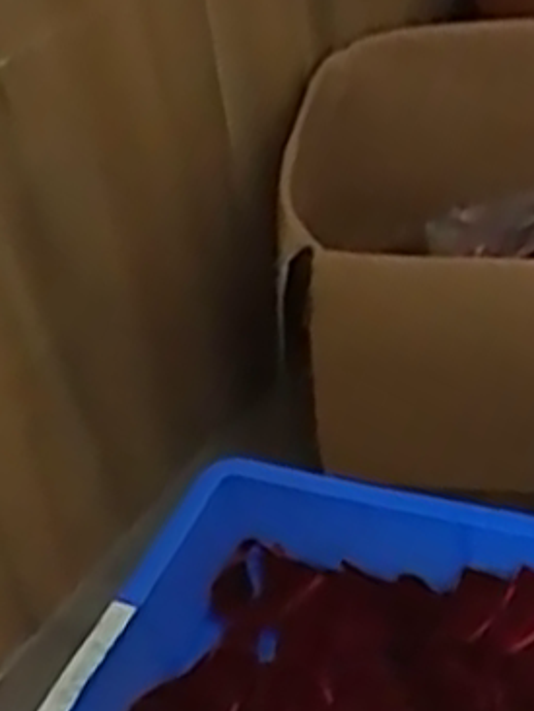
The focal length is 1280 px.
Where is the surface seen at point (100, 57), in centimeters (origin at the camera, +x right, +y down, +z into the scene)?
(-18.5, -33.0, 152.8)

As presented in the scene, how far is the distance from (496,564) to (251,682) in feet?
0.532

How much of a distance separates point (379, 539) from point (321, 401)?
2.230 feet

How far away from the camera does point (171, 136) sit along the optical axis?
171.9cm

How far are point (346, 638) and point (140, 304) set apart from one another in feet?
3.388

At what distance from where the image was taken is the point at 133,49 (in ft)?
5.229

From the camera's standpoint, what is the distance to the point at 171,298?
177.1cm

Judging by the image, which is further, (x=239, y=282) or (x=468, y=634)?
(x=239, y=282)

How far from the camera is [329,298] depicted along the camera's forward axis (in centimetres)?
140.2

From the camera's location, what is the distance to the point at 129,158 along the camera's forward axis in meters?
1.678

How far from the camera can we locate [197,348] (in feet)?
5.752

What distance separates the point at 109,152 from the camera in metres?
1.640

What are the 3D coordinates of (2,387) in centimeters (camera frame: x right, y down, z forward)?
(-29.4, 3.8, 147.3)

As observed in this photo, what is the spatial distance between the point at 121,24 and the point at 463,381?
0.574m

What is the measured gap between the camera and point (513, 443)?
1425 millimetres

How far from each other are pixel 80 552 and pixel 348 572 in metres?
0.840

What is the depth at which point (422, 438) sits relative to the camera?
1.454 meters

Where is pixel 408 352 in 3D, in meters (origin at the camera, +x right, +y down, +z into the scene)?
(0.155, -0.003, 1.406)

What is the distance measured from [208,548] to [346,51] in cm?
112.6
